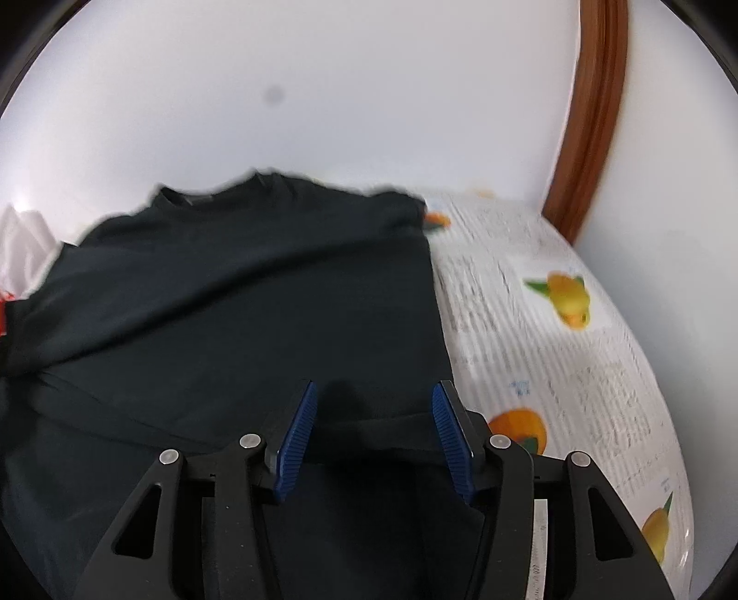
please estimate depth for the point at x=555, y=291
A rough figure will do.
9 in.
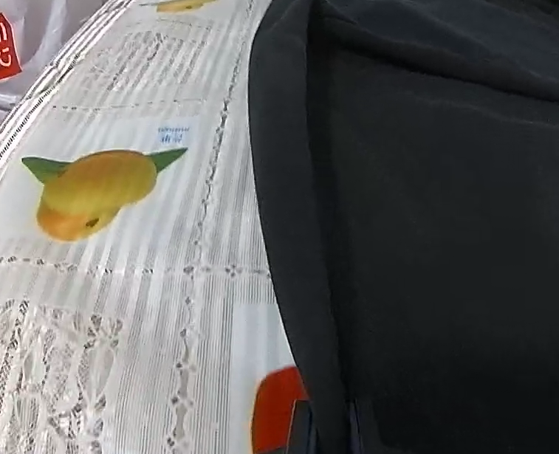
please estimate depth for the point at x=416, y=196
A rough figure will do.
7 in.
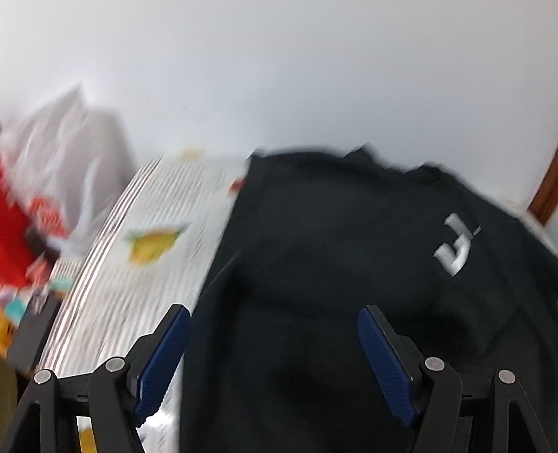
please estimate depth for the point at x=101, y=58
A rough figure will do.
13 in.
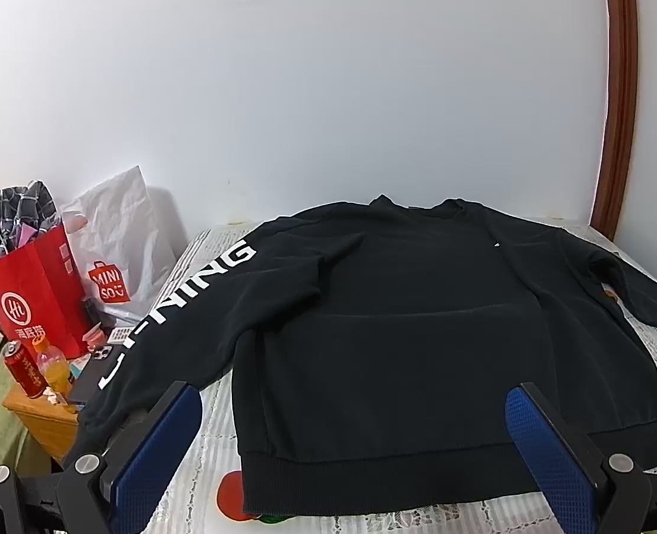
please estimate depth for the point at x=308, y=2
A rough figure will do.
22 in.
